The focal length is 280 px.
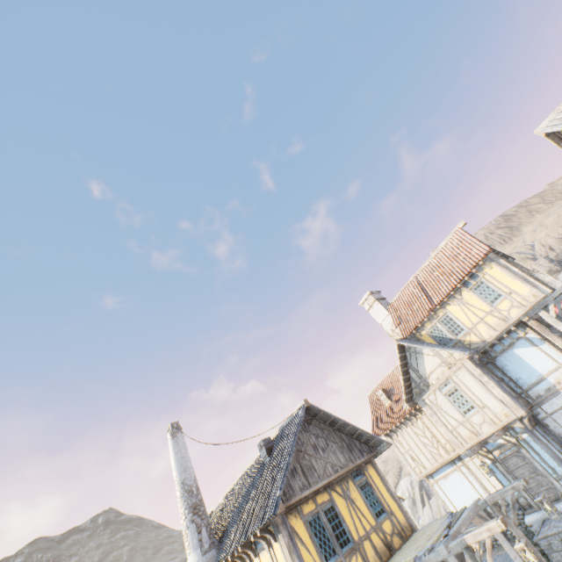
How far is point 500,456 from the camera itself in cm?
1347

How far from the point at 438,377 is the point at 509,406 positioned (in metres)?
3.27

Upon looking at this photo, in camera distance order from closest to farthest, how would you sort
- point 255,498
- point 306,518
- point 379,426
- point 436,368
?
point 306,518, point 255,498, point 436,368, point 379,426

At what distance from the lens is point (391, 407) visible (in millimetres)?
19547

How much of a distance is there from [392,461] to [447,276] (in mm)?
75136

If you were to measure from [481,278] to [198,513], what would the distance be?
57.9ft

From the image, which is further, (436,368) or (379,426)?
(379,426)

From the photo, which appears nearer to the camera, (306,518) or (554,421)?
(306,518)

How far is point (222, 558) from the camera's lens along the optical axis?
10.6m

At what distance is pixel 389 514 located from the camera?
11.3 meters

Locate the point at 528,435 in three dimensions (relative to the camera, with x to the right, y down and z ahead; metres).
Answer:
(11.13, 6.94, 12.65)

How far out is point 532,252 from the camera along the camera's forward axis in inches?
2908

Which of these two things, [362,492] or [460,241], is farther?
[460,241]

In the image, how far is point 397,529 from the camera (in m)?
11.0

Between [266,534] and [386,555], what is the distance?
4594 mm

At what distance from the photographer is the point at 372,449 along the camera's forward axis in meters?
13.2

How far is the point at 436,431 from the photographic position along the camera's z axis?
16719 millimetres

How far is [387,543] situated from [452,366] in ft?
28.7

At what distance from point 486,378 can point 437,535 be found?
787cm

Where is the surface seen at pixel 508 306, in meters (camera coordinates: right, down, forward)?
(11.14, 1.22, 13.73)

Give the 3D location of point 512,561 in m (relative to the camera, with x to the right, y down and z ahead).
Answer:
(10.35, 12.55, 12.57)

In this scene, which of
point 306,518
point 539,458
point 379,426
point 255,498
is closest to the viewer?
point 306,518

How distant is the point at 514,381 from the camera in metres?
13.8
